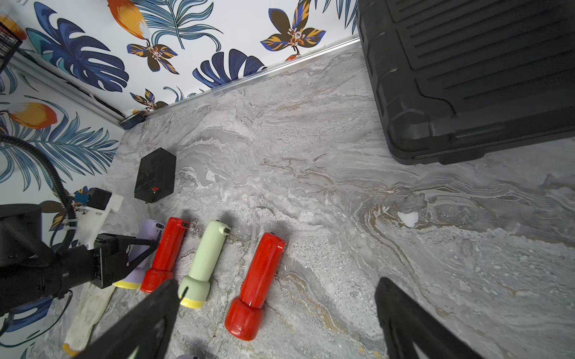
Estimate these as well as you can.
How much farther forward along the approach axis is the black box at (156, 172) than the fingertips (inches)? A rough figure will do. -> 13 in or so.
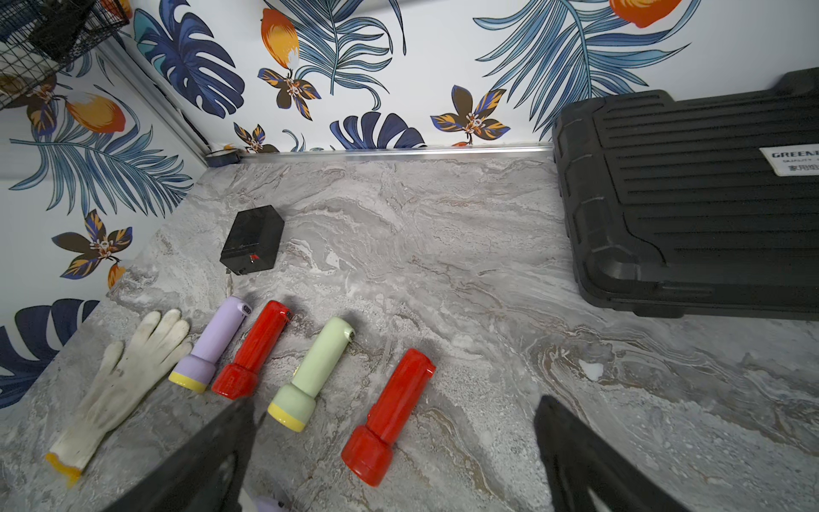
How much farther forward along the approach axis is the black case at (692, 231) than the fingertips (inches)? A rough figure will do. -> 7 in or so.
